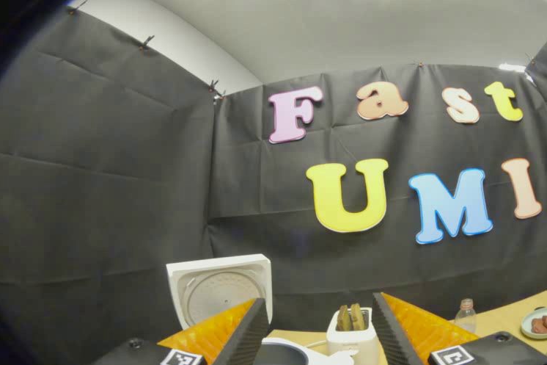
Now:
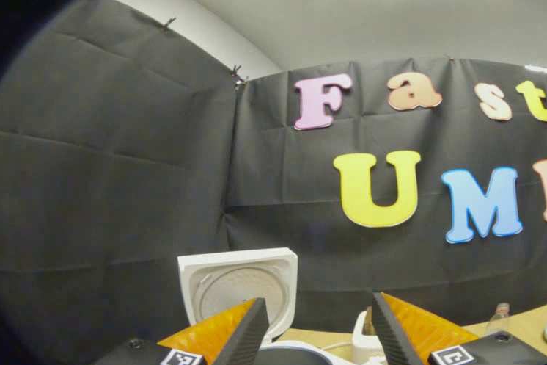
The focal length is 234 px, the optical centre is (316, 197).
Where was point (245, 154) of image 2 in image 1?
[224, 167]
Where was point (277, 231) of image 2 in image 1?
[257, 239]
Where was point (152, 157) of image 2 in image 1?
[137, 174]
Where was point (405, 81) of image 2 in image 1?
[373, 91]
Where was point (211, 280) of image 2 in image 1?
[195, 284]
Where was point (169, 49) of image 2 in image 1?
[148, 68]
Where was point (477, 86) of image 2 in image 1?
[445, 91]
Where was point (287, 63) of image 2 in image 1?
[264, 75]
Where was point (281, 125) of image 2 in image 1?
[256, 139]
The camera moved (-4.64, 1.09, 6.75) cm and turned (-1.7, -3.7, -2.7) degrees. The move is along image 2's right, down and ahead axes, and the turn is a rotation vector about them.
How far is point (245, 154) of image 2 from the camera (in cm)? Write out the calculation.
In image 1: (224, 167)
Lens distortion: too large to triangulate
Estimated depth: about 113.7 cm
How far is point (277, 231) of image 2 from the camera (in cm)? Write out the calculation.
In image 1: (257, 239)
Lens distortion: too large to triangulate
Estimated depth: about 99.7 cm
